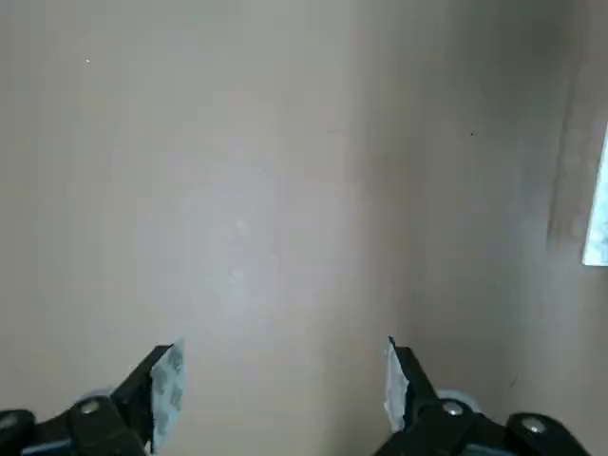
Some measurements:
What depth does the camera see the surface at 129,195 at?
Approx. 541 millimetres
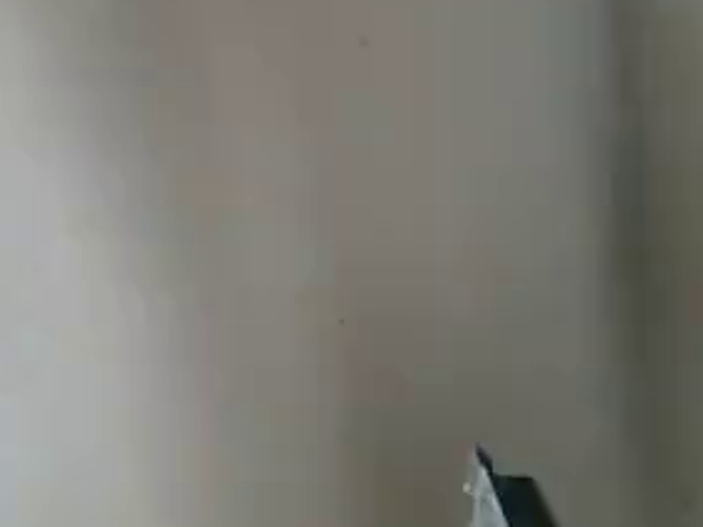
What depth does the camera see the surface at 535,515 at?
Approx. 130 millimetres
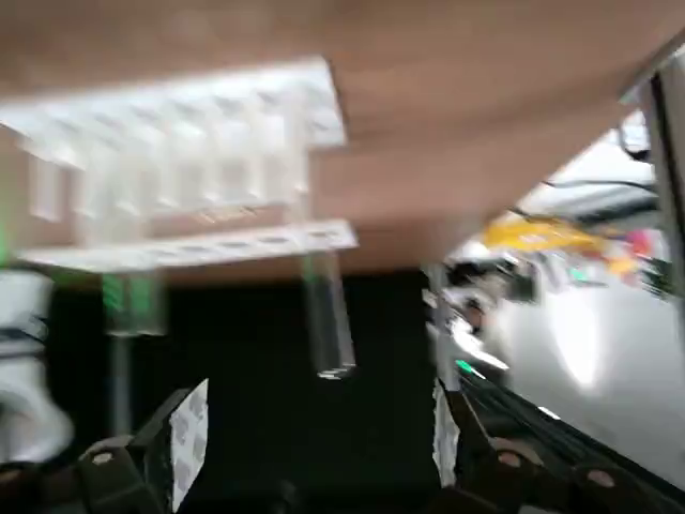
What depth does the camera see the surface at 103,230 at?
Approx. 287 millimetres
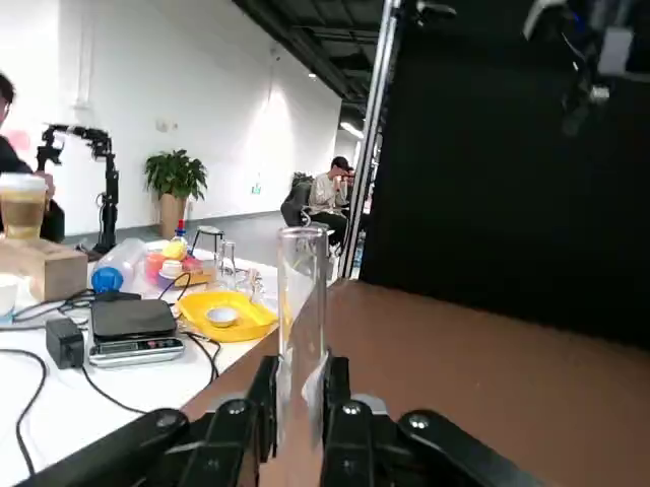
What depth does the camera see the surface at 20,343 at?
Approx. 638 millimetres
